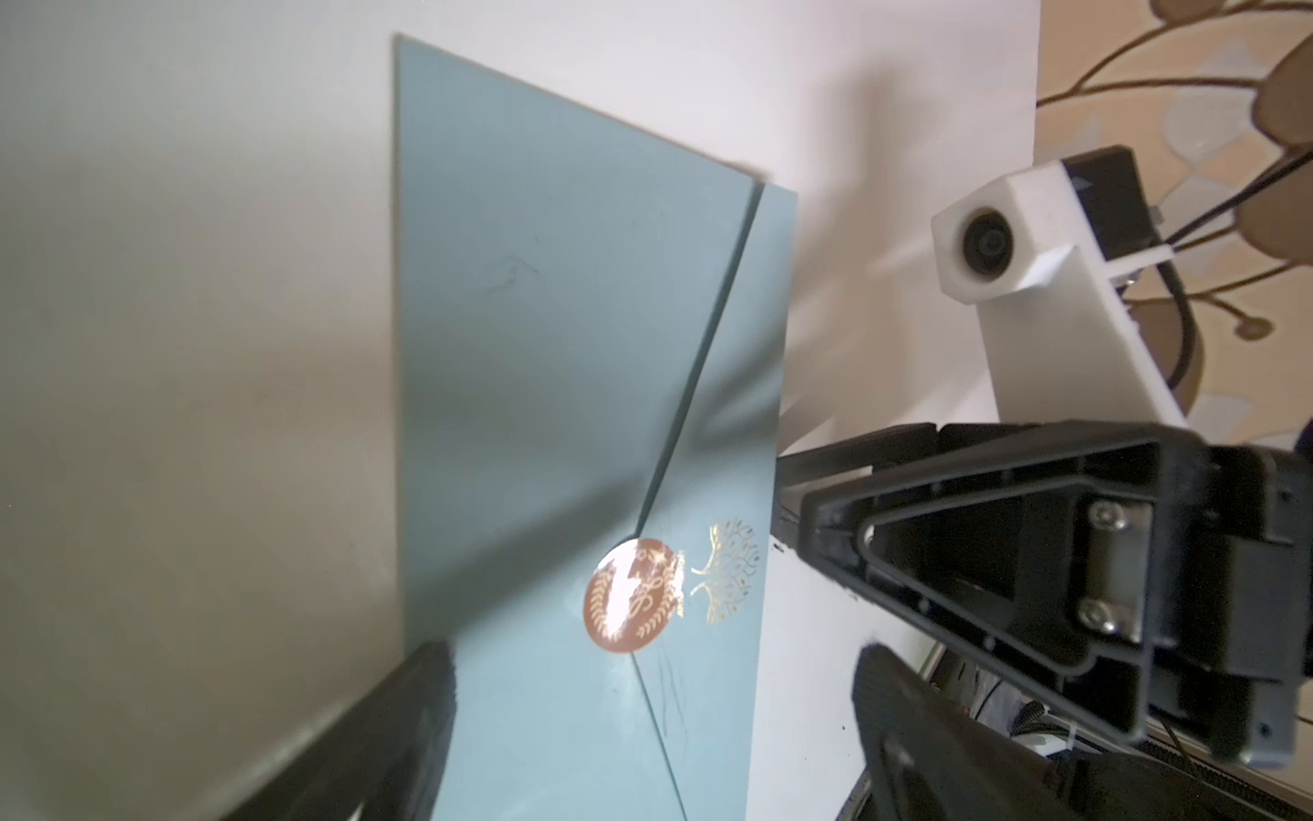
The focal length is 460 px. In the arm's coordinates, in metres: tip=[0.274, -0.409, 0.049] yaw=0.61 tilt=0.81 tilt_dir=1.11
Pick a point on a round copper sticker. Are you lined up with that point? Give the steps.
Round copper sticker: at (634, 596)
Where the gripper would land, going straight down: (583, 616)
Offset right in the picture ≈ 0.017 m
Offset up in the picture ≈ -0.001 m
Picture right, in the arm's axes = (cos(yaw), sin(yaw)) = (cos(0.61), sin(0.61)) = (0.820, 0.573)
Picture up, in the arm's axes = (-sin(yaw), cos(yaw)) = (-0.573, 0.820)
Move = offset right × picture right + offset up × picture up = 0.017 × (0.820, 0.573) + (-0.001) × (-0.573, 0.820) = (0.015, 0.009) m
Target = tip + move = (0.274, -0.409) + (0.015, 0.009) = (0.289, -0.400) m
Length of the move = √(0.015² + 0.009²) = 0.017 m
Lined up (within 0.02 m)? 0.017 < 0.02, so yes
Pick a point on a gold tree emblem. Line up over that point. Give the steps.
Gold tree emblem: at (729, 572)
Where the gripper would land, going straight down: (583, 616)
Offset right in the picture ≈ 0.056 m
Offset up in the picture ≈ -0.007 m (measured in the arm's xy plane; from this camera angle, the point appears above the landing spot)
Picture right, in the arm's axes = (cos(yaw), sin(yaw)) = (cos(0.61), sin(0.61)) = (0.820, 0.573)
Picture up, in the arm's axes = (-sin(yaw), cos(yaw)) = (-0.573, 0.820)
Move = offset right × picture right + offset up × picture up = 0.056 × (0.820, 0.573) + (-0.007) × (-0.573, 0.820) = (0.050, 0.026) m
Target = tip + move = (0.274, -0.409) + (0.050, 0.026) = (0.324, -0.383) m
Length of the move = √(0.050² + 0.026²) = 0.056 m
Lined up already (within 0.02 m)? 0.056 ≥ 0.02, so no
